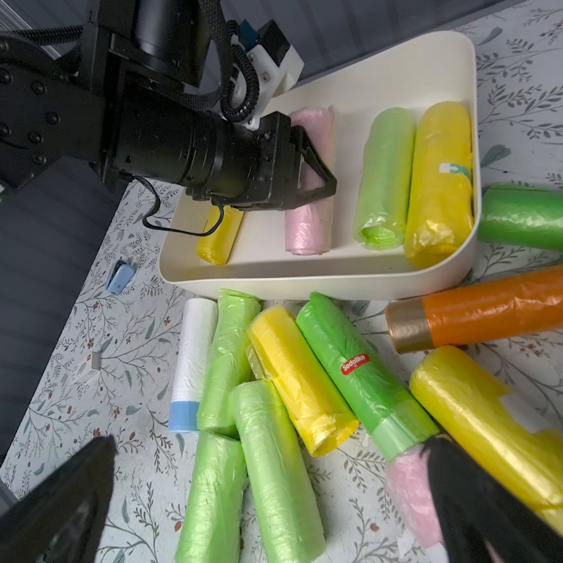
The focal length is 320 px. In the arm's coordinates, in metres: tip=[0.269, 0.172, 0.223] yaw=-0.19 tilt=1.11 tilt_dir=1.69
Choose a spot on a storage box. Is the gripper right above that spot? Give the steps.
Storage box: pixel (324, 283)
Going straight down, the gripper lands at: (399, 474)
Error right in the image ≈ -0.034 m
Error up in the image ≈ 0.140 m
Image right, in the arm's axes = (cos(yaw), sin(yaw)) = (cos(-0.19), sin(-0.19)) = (0.982, -0.189)
Image up, in the arm's axes = (-sin(yaw), cos(yaw)) = (0.189, 0.982)
Move = error right × image right + error up × image up = -0.034 × (0.982, -0.189) + 0.140 × (0.189, 0.982) = (-0.007, 0.144) m
New position = tip + move = (0.269, 0.172) + (-0.007, 0.144) = (0.262, 0.316) m
Length of the move = √((-0.007)² + 0.144²) = 0.144 m
Lined up (within 0.02 m)? 0.144 ≥ 0.02, so no
